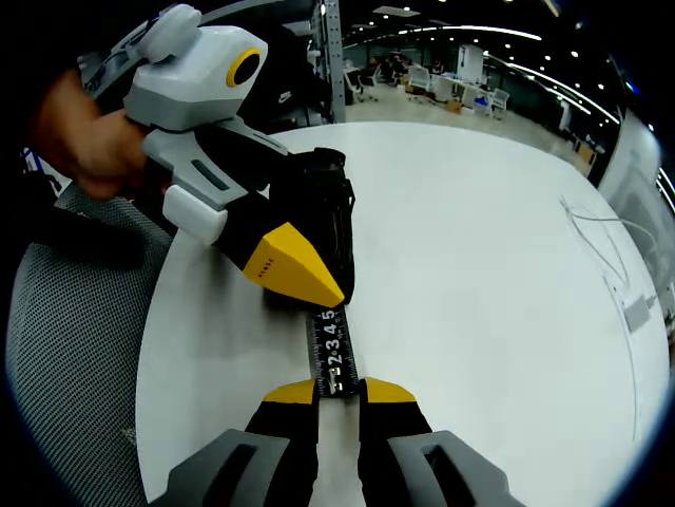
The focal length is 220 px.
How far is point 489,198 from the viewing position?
0.217 metres

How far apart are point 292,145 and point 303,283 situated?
0.345 meters

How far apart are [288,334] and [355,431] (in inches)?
3.10

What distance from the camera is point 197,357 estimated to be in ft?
0.443

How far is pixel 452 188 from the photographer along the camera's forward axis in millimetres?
227

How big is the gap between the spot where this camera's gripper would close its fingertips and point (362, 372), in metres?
0.010

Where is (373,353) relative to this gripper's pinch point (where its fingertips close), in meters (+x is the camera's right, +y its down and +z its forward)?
(0.017, -0.008, 0.009)

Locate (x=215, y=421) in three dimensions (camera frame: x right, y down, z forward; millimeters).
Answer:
(-85, 104, 108)

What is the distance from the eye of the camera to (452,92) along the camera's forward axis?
2662 mm

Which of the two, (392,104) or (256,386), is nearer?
(256,386)

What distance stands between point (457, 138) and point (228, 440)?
50.9cm

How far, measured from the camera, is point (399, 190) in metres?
0.225

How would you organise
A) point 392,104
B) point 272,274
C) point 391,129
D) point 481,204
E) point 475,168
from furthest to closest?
point 392,104, point 391,129, point 475,168, point 481,204, point 272,274

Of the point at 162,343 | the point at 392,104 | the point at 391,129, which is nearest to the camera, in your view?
the point at 162,343

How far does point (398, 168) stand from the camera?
25.8cm

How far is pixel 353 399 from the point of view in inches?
4.72

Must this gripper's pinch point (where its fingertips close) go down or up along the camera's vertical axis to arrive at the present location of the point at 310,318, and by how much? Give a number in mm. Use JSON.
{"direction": "up", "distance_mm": 30}

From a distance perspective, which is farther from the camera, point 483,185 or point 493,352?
point 483,185

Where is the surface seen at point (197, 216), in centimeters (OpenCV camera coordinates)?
(-6.3, -2.3, 8.3)

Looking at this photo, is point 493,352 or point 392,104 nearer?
point 493,352

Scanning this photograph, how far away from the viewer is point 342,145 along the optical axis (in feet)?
1.088

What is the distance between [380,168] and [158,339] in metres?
0.305

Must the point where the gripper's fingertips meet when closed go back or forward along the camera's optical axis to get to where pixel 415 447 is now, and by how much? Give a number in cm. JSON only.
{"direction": "back", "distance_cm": 8.1}

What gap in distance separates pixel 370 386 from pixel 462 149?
39.4 cm

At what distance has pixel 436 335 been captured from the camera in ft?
0.449

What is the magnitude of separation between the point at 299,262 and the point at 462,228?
162 mm

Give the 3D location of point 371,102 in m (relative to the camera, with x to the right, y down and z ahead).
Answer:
(0.496, -2.642, 2.827)
